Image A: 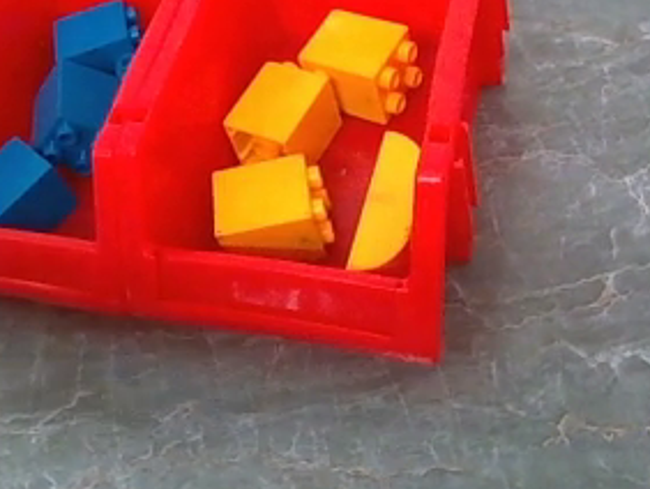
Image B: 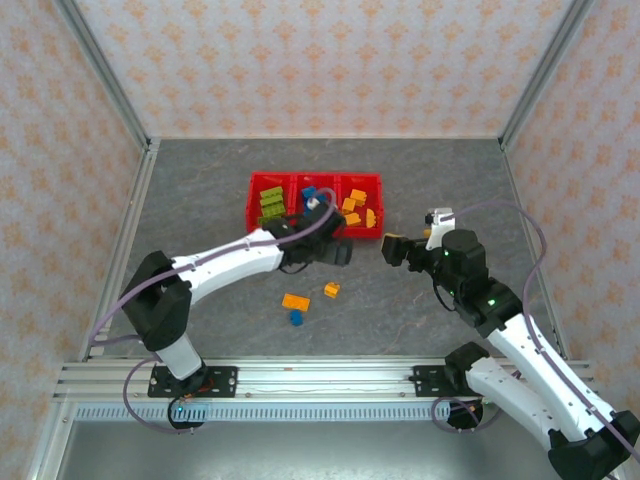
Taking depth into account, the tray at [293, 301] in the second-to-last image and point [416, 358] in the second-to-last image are 0.046 m apart.
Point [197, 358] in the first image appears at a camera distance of 0.364 m.
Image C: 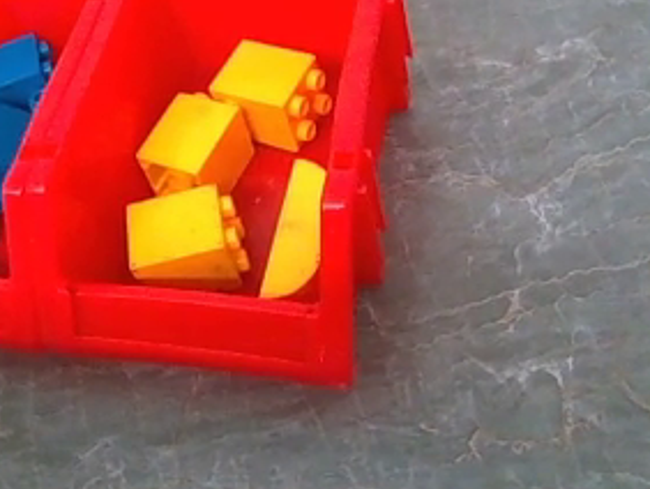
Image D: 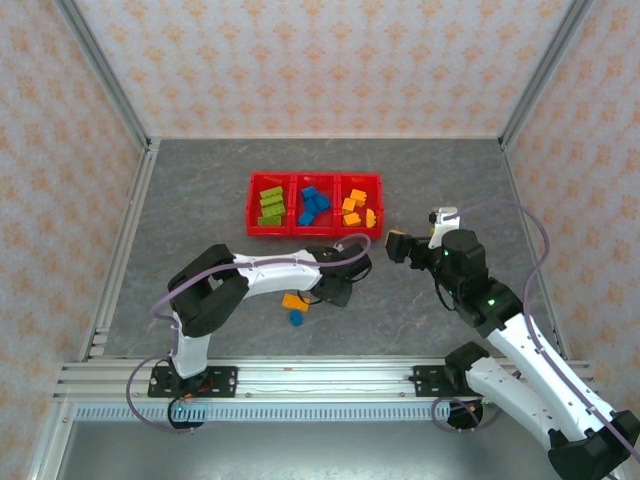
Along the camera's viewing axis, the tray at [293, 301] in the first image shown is 0.320 m out.
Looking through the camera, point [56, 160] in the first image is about 0.412 m away.
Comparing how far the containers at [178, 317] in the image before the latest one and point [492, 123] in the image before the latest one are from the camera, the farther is point [492, 123] in the image before the latest one.
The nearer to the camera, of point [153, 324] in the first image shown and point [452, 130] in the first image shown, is point [452, 130] in the first image shown.
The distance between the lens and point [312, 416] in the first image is 0.340 m.
